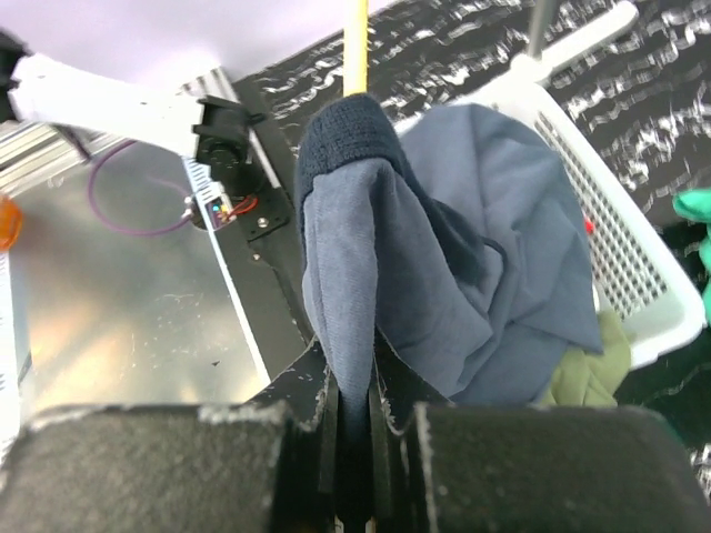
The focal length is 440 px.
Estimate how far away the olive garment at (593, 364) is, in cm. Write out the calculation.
Actual size ~ 5.3 cm
Edge pixels: (566, 352), (623, 378)
Apparent size = sqrt((623 - 566)**2 + (378 - 352)**2) = 63 px
Distance from the camera = focal length * actual size / apparent size = 440 * 5.3 / 63 = 37.0 cm
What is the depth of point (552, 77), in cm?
65.5
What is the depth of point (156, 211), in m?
0.704
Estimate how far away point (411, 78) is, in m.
0.714
